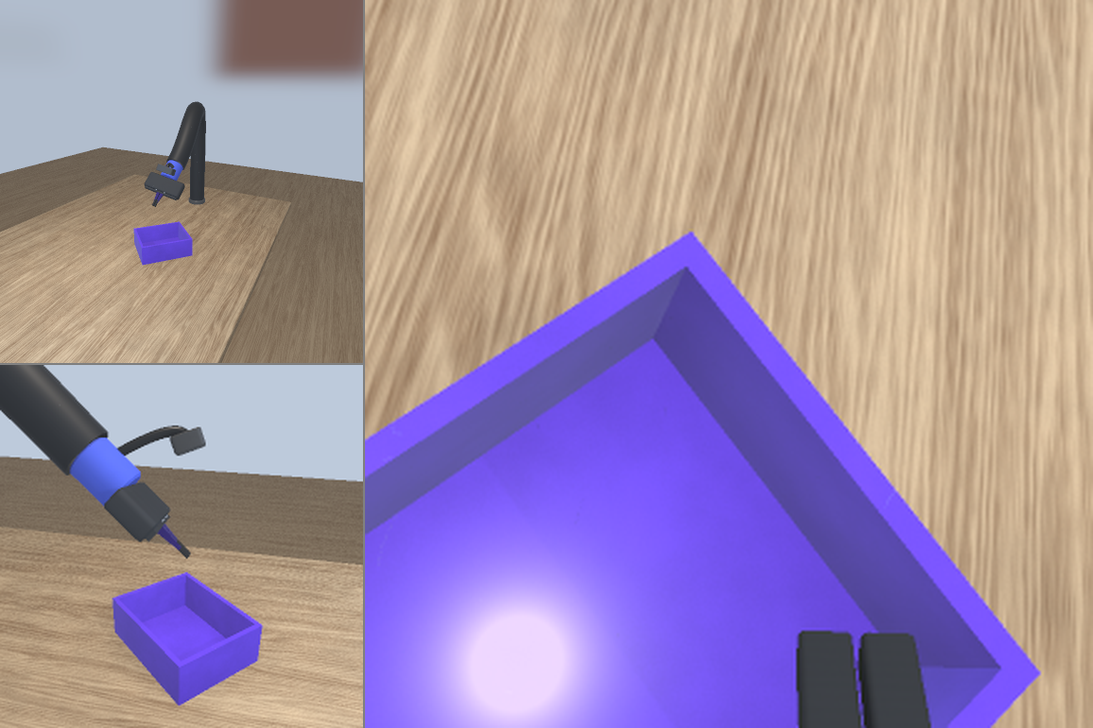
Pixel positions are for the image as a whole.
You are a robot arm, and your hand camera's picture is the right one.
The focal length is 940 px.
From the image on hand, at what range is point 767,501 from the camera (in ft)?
1.051

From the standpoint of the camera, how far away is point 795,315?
1.133 ft

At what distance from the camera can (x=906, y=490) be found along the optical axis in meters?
0.336

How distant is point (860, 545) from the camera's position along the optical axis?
0.929 feet

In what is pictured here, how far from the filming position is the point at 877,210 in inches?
14.41

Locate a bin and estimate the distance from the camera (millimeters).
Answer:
(511, 634), 292 millimeters

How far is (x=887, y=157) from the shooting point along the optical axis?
1.227 feet

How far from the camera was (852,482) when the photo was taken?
10.25 inches
